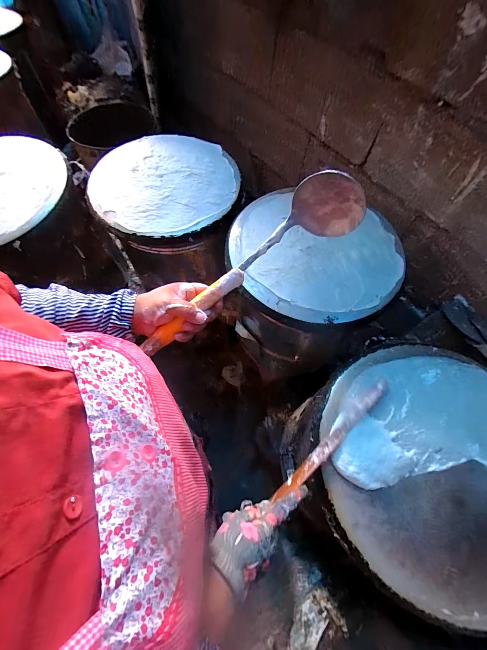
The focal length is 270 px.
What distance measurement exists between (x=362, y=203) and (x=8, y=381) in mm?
397

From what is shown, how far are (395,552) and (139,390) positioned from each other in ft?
1.386

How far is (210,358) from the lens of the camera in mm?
1430

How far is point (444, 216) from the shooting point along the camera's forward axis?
0.649 meters

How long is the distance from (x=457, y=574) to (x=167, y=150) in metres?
1.007

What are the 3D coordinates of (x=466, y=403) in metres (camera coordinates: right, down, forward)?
(0.360, 0.126, 0.455)

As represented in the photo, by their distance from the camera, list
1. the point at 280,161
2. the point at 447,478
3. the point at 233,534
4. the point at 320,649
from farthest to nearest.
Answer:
the point at 280,161, the point at 320,649, the point at 447,478, the point at 233,534

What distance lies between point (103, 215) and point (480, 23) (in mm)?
776

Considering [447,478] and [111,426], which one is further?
[447,478]

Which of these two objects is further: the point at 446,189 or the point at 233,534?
the point at 446,189

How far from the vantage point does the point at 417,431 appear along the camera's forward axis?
0.438 meters

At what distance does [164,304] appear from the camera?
34.7 cm

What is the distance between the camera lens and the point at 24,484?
151 mm

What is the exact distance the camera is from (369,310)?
538mm

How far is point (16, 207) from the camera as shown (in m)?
0.620

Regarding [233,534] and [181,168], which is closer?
[233,534]

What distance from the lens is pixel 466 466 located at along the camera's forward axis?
1.377 ft

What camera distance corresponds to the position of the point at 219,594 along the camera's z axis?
300 mm

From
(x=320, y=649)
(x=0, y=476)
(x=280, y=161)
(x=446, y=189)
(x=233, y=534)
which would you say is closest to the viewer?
(x=0, y=476)

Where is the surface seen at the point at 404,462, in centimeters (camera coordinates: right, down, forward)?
(23.7, 20.3, 41.5)

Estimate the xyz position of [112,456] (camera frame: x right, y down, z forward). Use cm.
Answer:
(-9.5, 9.4, 19.5)

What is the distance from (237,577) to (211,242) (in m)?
0.620

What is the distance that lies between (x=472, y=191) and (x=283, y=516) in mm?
711
